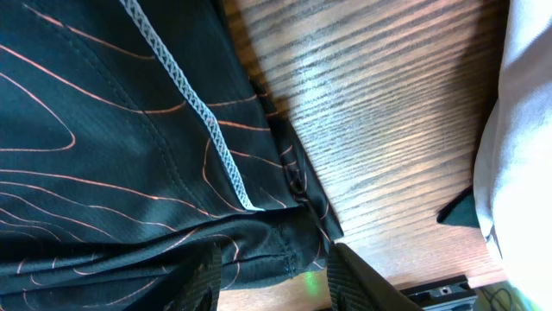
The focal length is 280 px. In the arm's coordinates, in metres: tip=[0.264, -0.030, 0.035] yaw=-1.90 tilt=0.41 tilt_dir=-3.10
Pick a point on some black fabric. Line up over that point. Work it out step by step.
Black fabric: pixel (119, 199)
Where the gripper would land: (263, 191)
Offset right in the image ≈ -0.058 m
Offset up in the image ≈ -0.001 m
Image right, in the arm's axes = (cos(yaw), sin(yaw)) = (cos(-1.90), sin(-1.90)) = (-0.323, -0.946)
Image up, in the arm's axes = (-sin(yaw), cos(yaw)) = (0.946, -0.323)
Move = offset right × image right + offset up × image up = -0.058 × (-0.323, -0.946) + (-0.001) × (0.946, -0.323) = (0.018, 0.055) m
Goal = tip + move = (0.264, -0.030) + (0.018, 0.055) = (0.282, 0.025) m
Length of the move = √(0.018² + 0.055²) = 0.058 m
Lined up already (within 0.02 m)? 0.058 ≥ 0.02, so no
